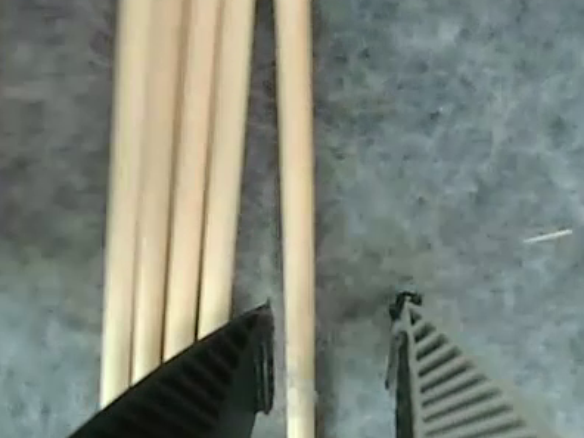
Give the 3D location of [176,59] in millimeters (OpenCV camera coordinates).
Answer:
(-20, -28, 115)

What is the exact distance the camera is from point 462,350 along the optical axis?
0.111 m

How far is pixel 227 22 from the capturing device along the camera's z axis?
4.37 inches

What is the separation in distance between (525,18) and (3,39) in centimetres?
9.1

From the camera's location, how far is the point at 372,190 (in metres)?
0.122

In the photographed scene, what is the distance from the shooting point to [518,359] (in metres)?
0.130

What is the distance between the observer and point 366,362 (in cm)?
13.6

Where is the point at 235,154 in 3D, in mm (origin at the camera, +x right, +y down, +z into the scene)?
(-10, -12, 119)

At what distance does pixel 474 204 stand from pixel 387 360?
0.037 m

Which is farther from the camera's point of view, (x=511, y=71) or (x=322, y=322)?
(x=322, y=322)

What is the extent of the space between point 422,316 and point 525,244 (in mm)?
23

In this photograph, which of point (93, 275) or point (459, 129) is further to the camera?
point (93, 275)

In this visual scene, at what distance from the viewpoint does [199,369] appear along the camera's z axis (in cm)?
10.9

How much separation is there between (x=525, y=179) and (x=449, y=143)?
15mm

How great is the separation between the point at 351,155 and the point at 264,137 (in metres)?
0.016

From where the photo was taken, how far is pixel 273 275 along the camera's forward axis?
131 mm

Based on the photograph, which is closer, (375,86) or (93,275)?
(375,86)

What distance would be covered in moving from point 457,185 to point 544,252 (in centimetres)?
2.1

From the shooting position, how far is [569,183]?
116 millimetres

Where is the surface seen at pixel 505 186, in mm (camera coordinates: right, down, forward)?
(38, -6, 118)

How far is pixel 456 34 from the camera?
0.110 meters
